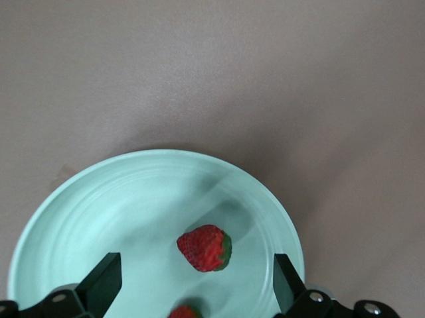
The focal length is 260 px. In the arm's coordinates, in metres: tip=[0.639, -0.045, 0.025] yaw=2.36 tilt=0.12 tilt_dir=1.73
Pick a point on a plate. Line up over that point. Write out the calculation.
Plate: at (100, 205)
Spot straight below the gripper: (198, 253)
Error right in the image ≈ -0.066 m
Error up in the image ≈ 0.031 m
Image right, in the arm's axes = (cos(yaw), sin(yaw)) = (cos(2.36), sin(2.36)) = (-0.710, 0.704)
Image up, in the arm's axes = (-sin(yaw), cos(yaw)) = (-0.704, -0.710)
Move = error right × image right + error up × image up = -0.066 × (-0.710, 0.704) + 0.031 × (-0.704, -0.710) = (0.025, -0.068) m
Goal = tip + move = (0.639, -0.045) + (0.025, -0.068) = (0.664, -0.113) m
Length of the move = √(0.025² + (-0.068)²) = 0.072 m
Lined up to begin with (within 0.02 m)? 0.072 ≥ 0.02, so no
